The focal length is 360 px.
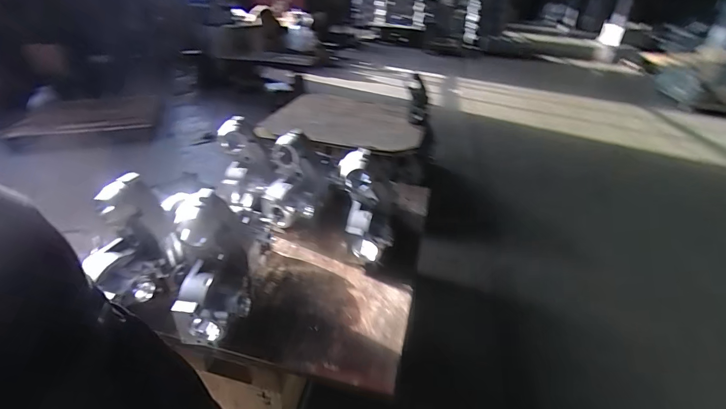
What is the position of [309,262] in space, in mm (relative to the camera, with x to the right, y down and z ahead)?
(-188, 203, 1249)

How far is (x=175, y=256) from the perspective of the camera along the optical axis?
107.4 centimetres

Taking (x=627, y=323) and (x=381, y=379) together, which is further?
(x=627, y=323)

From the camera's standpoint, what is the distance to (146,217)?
3.300 ft

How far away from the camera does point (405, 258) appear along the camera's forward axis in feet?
4.61

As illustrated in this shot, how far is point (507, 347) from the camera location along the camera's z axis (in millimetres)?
1506

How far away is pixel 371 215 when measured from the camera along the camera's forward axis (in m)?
1.21

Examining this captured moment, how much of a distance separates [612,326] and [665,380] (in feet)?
0.72

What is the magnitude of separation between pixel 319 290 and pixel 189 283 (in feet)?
1.26

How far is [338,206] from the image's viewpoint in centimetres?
151.8

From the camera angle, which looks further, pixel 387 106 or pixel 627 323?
pixel 387 106

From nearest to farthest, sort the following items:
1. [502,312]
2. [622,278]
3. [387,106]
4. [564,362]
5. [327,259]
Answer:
[327,259] → [564,362] → [502,312] → [622,278] → [387,106]

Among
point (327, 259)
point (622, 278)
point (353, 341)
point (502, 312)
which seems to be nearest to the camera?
point (353, 341)

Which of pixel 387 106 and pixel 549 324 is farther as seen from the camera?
pixel 387 106

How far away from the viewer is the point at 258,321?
101.0cm

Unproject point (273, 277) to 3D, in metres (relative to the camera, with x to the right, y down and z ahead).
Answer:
(-0.292, 0.240, 1.167)

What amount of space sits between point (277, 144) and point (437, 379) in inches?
44.44

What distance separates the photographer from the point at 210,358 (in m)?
0.98

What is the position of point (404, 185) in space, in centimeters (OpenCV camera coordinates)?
(19.6, -8.8, 169.4)

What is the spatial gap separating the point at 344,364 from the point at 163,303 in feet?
1.78

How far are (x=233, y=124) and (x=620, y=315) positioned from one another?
1730mm

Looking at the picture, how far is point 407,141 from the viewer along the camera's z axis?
7.030 feet

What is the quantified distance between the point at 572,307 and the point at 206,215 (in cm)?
146.9
